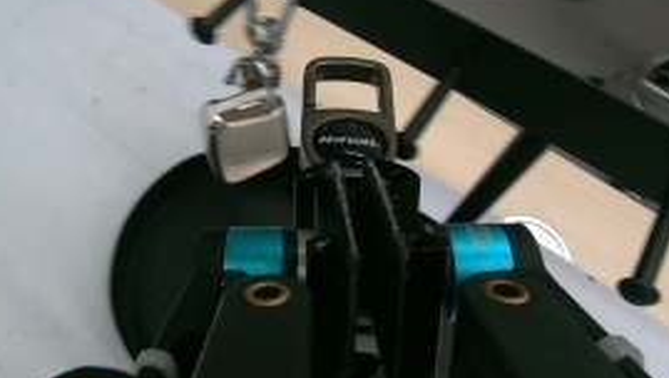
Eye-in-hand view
Seen from the camera, the surface at (x=215, y=120) lies at a depth of 8.6 inches.
The surface at (x=85, y=299) has a depth from the camera of 11.3 inches.
Looking through the camera, the surface at (x=185, y=249) is about 12.0 inches away.
The surface at (x=108, y=11) sits 14.9 inches from the camera.
